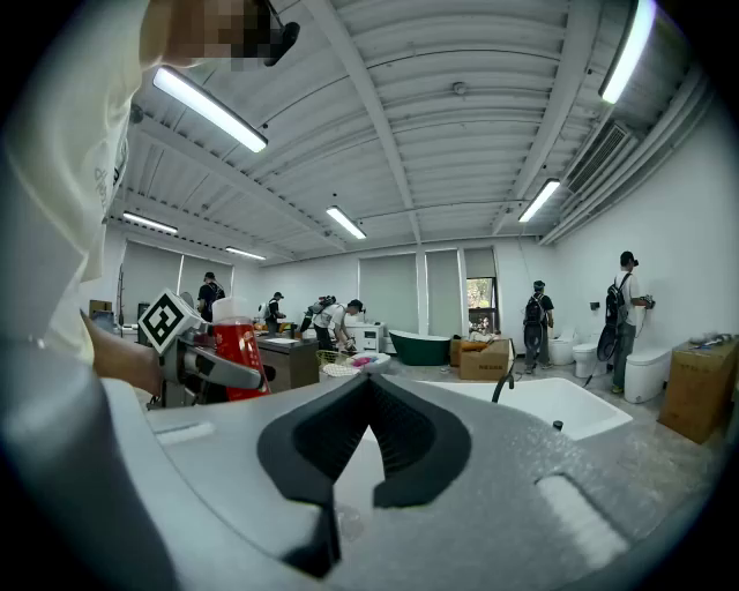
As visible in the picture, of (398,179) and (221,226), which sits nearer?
(398,179)

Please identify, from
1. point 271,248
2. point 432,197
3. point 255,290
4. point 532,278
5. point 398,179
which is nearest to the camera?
point 398,179

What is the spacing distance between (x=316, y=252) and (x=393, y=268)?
2.190 meters

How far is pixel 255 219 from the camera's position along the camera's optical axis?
9.716ft

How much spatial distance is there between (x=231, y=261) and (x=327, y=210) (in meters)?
4.353

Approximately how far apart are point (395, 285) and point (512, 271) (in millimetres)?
2641

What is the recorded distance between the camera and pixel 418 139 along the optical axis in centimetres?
144.1

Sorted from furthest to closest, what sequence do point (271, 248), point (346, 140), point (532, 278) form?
1. point (271, 248)
2. point (532, 278)
3. point (346, 140)

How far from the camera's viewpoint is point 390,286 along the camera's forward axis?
4131 mm

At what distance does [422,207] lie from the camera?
2545 mm

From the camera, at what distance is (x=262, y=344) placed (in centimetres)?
161.7

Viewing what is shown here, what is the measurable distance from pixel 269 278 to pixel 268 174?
4.318 m

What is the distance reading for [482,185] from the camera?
201.1cm

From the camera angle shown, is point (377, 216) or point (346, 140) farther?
point (377, 216)

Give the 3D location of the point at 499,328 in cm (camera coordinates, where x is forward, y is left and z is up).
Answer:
(320.7, -275.8, -77.3)

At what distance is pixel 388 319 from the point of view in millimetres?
4078

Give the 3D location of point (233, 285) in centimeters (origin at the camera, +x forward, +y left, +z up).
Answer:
(451.2, 411.8, 19.9)

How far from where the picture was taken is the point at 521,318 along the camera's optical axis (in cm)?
299.5

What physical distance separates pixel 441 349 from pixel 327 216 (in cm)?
325.4

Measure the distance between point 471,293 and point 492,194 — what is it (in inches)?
85.75

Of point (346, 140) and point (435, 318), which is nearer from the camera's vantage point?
point (346, 140)

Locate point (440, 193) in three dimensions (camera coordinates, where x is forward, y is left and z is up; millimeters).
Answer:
(2317, -1053, 1484)

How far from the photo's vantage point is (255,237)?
3.747 meters
